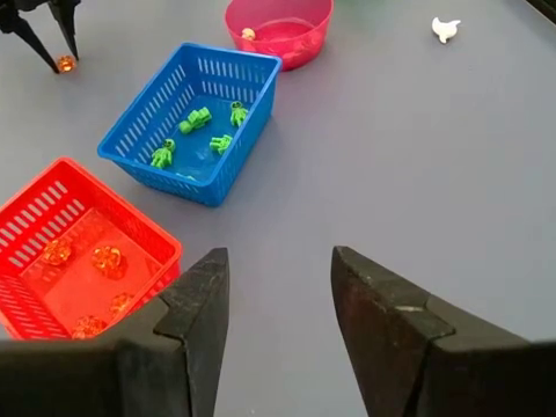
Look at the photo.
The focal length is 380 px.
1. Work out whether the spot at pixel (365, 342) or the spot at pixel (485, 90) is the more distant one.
spot at pixel (485, 90)
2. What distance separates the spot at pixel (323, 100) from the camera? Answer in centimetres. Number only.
39.1
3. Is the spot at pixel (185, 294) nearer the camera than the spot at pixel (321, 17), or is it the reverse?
spot at pixel (185, 294)
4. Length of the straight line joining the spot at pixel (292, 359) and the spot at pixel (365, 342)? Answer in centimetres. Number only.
18.8
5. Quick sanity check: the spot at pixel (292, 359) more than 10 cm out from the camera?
yes
